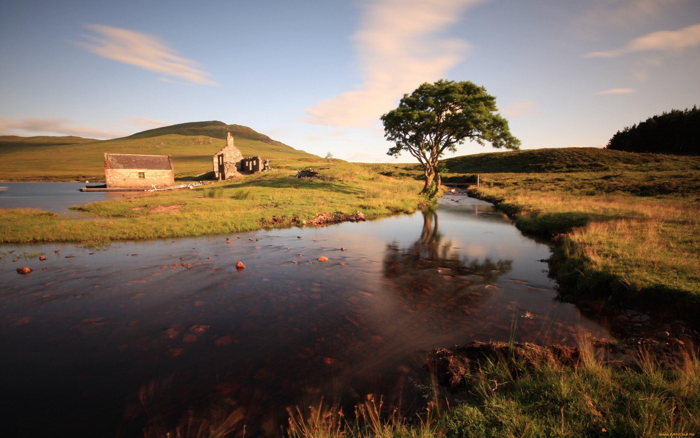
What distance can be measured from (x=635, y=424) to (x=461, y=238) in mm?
13572

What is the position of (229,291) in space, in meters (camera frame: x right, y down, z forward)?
(-3.62, 2.17, 8.63)

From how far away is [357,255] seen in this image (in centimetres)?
1248

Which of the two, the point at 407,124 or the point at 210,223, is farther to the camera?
the point at 407,124

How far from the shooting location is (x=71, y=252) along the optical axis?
1202 centimetres

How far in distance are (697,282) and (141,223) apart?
72.5ft

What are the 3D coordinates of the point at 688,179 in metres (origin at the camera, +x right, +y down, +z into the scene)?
(37.20, -4.34, 31.59)

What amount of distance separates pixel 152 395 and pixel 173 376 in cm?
44

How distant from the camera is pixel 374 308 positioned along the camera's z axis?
305 inches

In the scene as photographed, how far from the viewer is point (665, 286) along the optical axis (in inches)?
266

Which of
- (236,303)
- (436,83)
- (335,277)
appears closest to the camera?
(236,303)

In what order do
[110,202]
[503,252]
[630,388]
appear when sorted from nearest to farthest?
[630,388]
[503,252]
[110,202]

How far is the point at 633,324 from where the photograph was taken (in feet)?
20.9

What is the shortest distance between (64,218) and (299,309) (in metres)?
19.5

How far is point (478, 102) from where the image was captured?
2992 cm

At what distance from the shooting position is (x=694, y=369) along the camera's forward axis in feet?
13.1

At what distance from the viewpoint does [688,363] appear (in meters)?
4.14

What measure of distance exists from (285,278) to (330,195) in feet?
65.2

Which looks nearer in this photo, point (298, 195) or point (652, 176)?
point (298, 195)

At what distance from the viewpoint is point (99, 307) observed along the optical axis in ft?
24.7

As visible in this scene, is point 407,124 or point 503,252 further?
point 407,124

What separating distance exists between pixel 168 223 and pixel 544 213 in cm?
2292

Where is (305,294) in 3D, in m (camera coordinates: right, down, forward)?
(-1.31, 2.23, 8.51)
